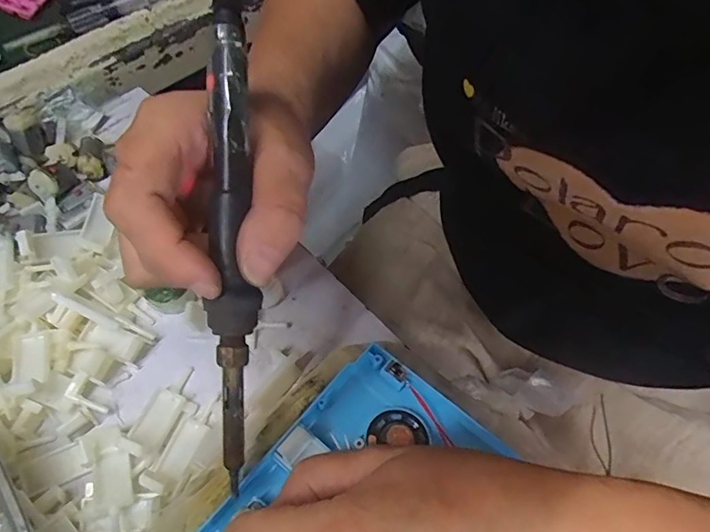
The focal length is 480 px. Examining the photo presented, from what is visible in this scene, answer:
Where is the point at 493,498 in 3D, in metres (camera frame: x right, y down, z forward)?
(0.042, 0.071, 0.146)

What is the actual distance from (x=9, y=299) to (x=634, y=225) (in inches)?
12.36

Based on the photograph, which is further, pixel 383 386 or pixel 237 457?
pixel 383 386

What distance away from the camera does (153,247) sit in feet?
0.521

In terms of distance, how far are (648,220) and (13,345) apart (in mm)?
307

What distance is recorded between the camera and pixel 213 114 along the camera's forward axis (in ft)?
0.604

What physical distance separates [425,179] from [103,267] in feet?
0.874

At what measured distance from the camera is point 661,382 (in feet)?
1.091

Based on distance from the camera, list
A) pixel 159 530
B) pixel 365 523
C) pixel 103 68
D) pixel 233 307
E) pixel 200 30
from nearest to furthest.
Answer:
pixel 365 523
pixel 233 307
pixel 159 530
pixel 103 68
pixel 200 30

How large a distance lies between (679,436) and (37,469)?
404 mm

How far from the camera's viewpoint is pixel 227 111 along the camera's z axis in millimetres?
186

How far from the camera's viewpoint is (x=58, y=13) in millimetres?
418

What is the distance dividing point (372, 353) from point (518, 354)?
18.5 centimetres

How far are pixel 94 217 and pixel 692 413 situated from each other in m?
0.423

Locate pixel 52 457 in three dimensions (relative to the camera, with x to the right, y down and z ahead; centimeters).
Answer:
(-15.9, 10.1, 23.3)

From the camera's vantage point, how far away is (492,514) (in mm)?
143

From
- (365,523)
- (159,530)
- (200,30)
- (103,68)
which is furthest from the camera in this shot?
(200,30)

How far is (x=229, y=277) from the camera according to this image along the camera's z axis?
178mm

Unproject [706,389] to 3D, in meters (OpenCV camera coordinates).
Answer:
(0.226, 0.082, 0.332)

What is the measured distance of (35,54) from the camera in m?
0.401

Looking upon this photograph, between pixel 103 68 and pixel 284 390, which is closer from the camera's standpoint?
pixel 284 390

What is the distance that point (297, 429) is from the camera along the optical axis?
0.704ft
